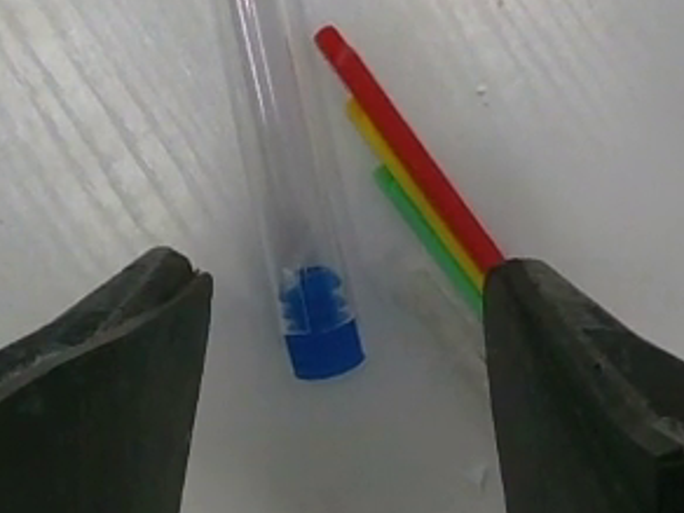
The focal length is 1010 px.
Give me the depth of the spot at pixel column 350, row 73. 17 cm
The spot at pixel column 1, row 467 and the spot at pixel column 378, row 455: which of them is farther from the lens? the spot at pixel column 378, row 455
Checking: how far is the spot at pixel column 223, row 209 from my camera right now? 18 cm
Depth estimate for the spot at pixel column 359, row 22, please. 17 cm
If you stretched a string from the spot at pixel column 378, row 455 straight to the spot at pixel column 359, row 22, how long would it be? 8 cm
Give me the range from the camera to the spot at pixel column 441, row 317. 18 cm
